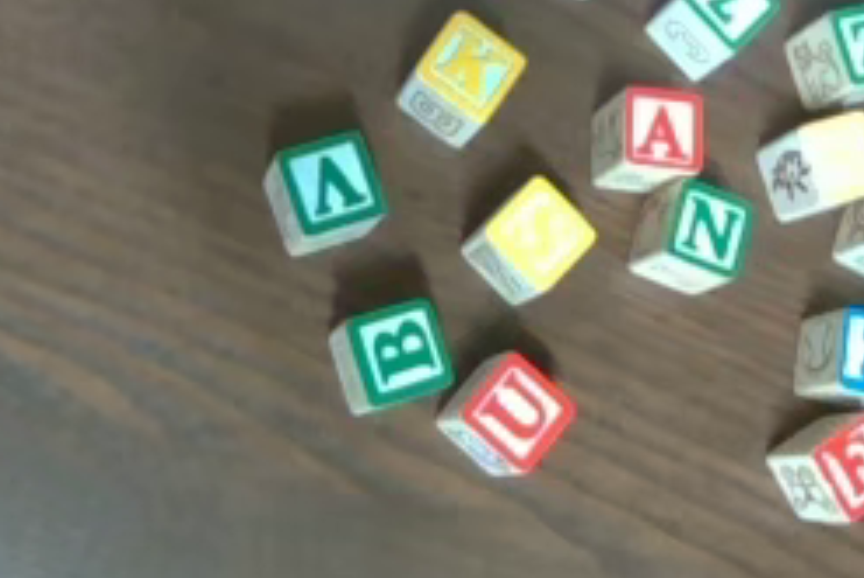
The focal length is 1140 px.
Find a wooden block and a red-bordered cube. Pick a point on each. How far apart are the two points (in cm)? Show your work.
Wooden block: at (466, 75), depth ~ 39.0 cm
Red-bordered cube: at (505, 415), depth ~ 37.6 cm
Difference across the image ~ 11.6 cm
Depth difference = 39.0 - 37.6 = 1.4 cm
Straight-line distance = sqrt(difference across the image**2 + depth difference**2) = sqrt(11.6**2 + 1.4**2) = 11.7 cm
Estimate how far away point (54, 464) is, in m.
0.373
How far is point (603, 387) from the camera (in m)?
0.416
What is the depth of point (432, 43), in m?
0.421
